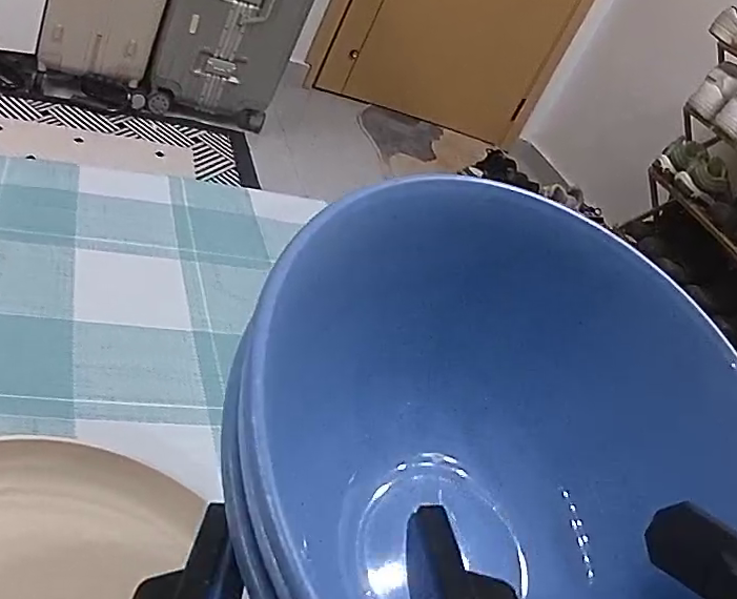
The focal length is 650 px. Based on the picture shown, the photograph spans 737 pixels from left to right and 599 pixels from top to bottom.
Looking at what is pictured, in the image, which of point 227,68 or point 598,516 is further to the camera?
point 227,68

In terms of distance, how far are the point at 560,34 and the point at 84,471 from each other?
143.64 inches

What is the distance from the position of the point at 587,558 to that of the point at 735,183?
262.4 cm

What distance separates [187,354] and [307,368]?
0.361m

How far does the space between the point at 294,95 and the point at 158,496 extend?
9.617ft

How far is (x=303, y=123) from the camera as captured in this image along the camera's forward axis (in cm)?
277.9

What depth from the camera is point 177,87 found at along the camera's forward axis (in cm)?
228.7

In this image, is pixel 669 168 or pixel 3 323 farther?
pixel 669 168

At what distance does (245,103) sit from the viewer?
2414mm

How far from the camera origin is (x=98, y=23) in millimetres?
2018

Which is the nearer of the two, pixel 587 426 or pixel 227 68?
pixel 587 426

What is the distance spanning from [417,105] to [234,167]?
1.611 m

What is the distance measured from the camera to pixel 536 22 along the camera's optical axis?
3.274 m

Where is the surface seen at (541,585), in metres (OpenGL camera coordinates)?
(0.058, -0.092, -0.189)

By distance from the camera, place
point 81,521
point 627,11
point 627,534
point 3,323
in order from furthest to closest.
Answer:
point 627,11
point 3,323
point 81,521
point 627,534

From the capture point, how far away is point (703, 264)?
2356mm

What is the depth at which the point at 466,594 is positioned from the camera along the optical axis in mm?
102

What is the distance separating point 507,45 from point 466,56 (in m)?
0.252

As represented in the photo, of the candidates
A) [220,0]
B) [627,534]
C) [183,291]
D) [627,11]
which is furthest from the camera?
[627,11]

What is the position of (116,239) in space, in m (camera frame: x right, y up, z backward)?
(-0.238, 0.061, -0.576)

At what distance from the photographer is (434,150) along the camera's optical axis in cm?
321.6

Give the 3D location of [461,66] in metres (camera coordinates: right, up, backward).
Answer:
(0.517, 1.287, -3.354)

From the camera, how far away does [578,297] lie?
22.8 centimetres
